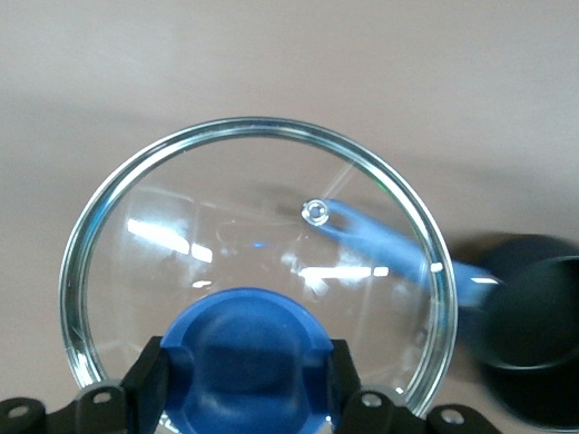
Tell me the distance from the viewpoint to the black pot.
Approximately 18.1 in.
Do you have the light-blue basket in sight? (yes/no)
No.
